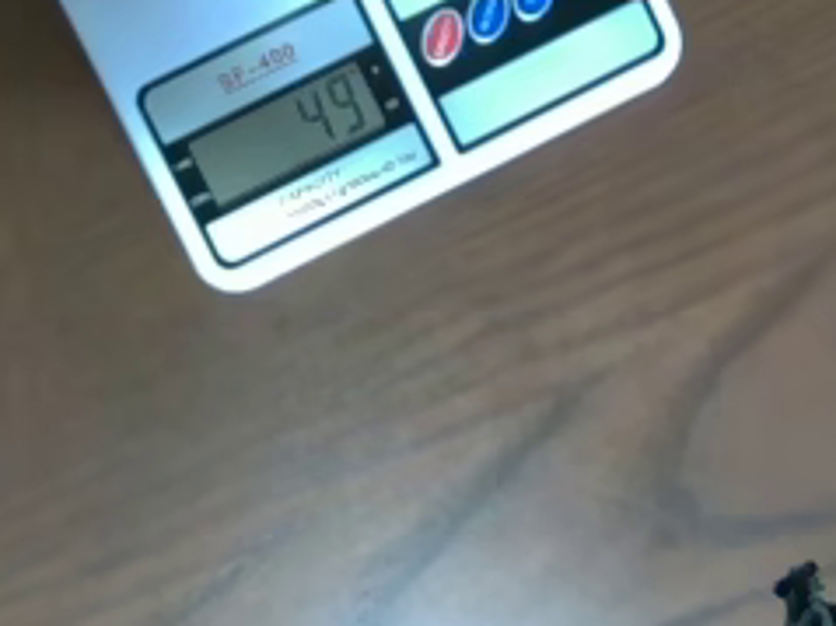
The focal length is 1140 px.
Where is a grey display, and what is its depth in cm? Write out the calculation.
Pixel: (323, 117)
Edge pixels: (201, 174), (372, 93)
Size in pixels = sqrt((372 - 201)^2 + (174 - 93)^2) = 189 px
Real size: about 5.2 cm
Depth = focal length * real size / size in pixels = 1140 * 5.2 / 189 = 31.4 cm
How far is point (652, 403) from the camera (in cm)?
32.4
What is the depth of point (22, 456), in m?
0.320
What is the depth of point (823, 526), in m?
0.322
